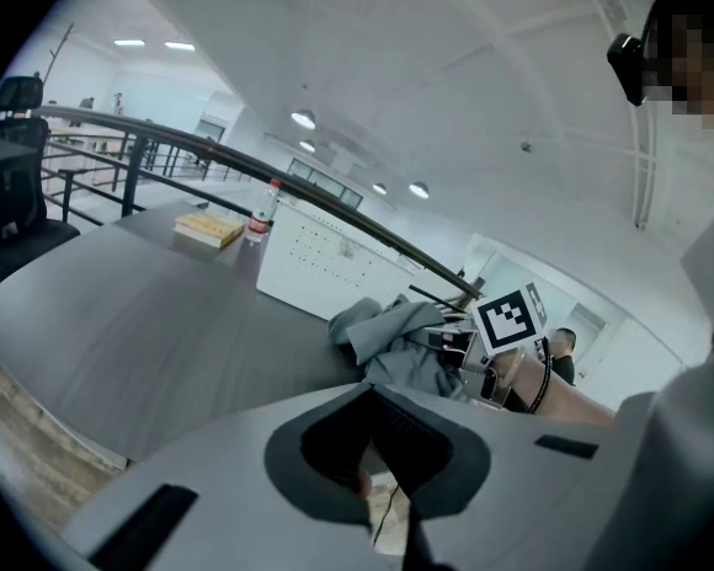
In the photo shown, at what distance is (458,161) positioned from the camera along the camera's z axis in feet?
11.192

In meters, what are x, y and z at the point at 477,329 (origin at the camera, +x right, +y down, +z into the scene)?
(0.143, 0.052, 0.194)

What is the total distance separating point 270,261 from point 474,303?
0.386m

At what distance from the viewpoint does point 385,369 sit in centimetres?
26.1

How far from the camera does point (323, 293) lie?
42.9cm

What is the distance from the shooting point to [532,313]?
0.147 metres

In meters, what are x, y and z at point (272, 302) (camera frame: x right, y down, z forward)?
(-0.196, 0.038, 0.414)

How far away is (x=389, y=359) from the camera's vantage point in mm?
265

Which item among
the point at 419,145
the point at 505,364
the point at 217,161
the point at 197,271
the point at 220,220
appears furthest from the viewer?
the point at 419,145

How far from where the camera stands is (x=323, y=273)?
0.407 metres

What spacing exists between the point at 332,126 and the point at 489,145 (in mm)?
4145

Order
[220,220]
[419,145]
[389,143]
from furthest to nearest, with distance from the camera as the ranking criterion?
[389,143] → [419,145] → [220,220]

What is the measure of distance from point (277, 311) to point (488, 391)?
41.5cm

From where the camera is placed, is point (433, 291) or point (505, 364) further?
point (433, 291)

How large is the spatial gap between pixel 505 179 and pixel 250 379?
4740 mm

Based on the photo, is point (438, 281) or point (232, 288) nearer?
point (232, 288)

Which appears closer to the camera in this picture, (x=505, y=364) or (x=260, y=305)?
(x=505, y=364)

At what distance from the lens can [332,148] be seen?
510.8 centimetres

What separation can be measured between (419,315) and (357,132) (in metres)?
5.805

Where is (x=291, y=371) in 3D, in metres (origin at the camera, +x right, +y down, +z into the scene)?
(-0.110, 0.140, 0.283)

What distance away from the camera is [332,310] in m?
0.452

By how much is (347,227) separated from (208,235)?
0.424m

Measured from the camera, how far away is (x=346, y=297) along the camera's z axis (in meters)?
0.437
